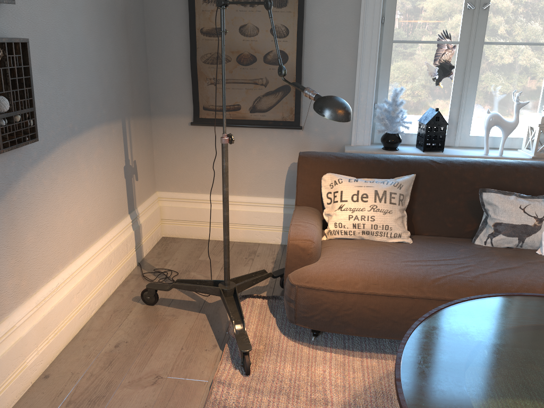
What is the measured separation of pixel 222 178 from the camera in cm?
233

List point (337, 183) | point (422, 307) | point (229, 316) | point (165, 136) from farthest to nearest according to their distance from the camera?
point (165, 136)
point (337, 183)
point (229, 316)
point (422, 307)

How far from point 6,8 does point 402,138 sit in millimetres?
2426

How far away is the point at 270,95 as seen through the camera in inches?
126

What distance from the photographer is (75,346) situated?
234 centimetres

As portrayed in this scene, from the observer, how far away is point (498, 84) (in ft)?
10.1

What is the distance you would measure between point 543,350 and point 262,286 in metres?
1.67

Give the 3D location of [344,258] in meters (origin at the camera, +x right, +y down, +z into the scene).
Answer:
(0.36, 0.28, 2.33)

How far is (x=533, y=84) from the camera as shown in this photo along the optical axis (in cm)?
305

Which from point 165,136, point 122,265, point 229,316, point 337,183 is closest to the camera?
point 229,316

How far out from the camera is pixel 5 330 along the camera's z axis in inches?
75.2

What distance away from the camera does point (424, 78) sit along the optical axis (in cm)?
313

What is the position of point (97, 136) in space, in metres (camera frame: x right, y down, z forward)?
(-0.97, -0.36, 2.63)

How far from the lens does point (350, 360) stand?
2.25m

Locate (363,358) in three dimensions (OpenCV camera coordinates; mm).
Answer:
(439, 759, 2273)

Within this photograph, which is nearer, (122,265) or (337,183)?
(337,183)

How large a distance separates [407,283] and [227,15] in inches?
80.6

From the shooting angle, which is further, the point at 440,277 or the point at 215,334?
the point at 215,334

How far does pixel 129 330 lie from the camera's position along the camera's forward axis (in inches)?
97.5

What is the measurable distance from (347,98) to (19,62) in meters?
2.02

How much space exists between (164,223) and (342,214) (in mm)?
1605

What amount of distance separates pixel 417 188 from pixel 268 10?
1.35 meters

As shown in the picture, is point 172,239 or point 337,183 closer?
point 337,183
